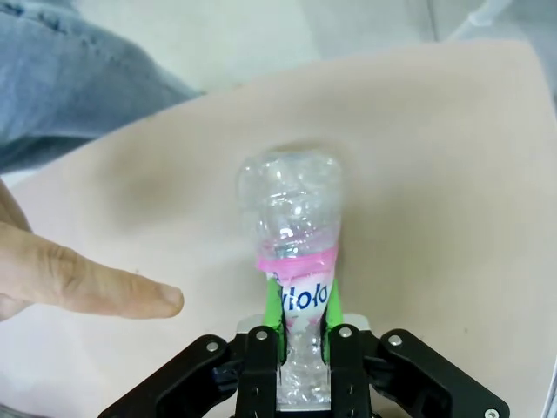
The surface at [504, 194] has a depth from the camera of 159 mm.
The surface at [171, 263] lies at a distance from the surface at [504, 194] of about 212 mm.
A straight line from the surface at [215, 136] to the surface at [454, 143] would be 139 mm long.
